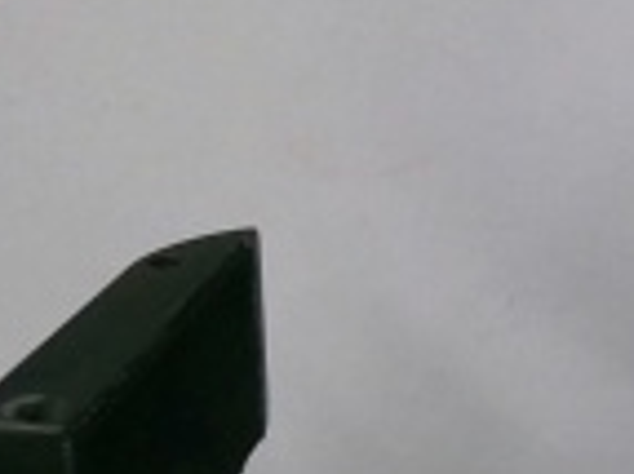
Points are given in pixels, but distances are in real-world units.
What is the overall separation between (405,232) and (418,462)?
1.76 inches

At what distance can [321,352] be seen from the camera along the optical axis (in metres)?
0.161

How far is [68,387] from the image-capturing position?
0.236 ft

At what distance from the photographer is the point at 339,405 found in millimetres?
154

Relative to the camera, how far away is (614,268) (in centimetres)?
15.6

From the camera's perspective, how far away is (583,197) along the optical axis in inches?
6.56

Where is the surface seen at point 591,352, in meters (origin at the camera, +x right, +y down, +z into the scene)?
(0.043, 0.018, 0.147)

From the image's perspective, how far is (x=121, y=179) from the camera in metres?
0.200

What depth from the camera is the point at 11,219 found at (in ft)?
0.660

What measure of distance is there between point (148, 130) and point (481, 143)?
0.228 feet

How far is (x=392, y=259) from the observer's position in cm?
17.0

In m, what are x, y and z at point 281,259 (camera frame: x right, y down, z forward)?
(-0.005, 0.004, 0.176)

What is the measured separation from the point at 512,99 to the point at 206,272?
0.114 m

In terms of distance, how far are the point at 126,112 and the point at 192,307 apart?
0.136 metres

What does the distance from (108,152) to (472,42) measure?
77 mm

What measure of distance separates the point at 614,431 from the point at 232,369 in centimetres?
7.1

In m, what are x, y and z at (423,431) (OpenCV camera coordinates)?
(0.017, 0.030, 0.147)

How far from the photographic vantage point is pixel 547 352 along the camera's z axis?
14.9 centimetres
